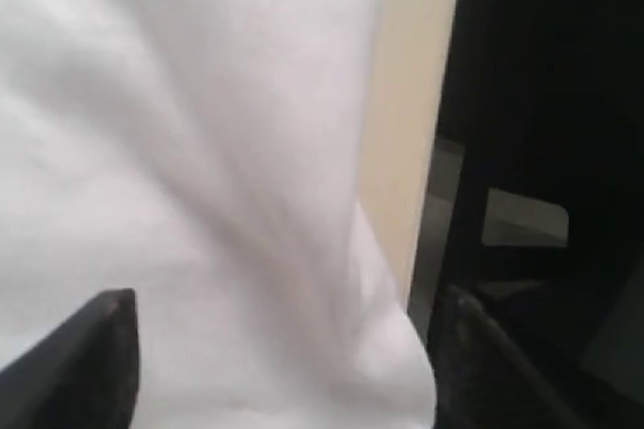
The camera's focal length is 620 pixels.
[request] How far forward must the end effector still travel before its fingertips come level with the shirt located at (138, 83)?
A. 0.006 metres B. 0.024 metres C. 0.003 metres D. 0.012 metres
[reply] B. 0.024 metres
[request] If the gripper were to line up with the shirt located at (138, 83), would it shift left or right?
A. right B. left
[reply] B. left
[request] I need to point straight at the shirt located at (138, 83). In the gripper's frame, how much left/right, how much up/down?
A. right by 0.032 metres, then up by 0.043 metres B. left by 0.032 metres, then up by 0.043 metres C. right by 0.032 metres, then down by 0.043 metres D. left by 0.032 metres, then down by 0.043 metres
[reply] B. left by 0.032 metres, then up by 0.043 metres
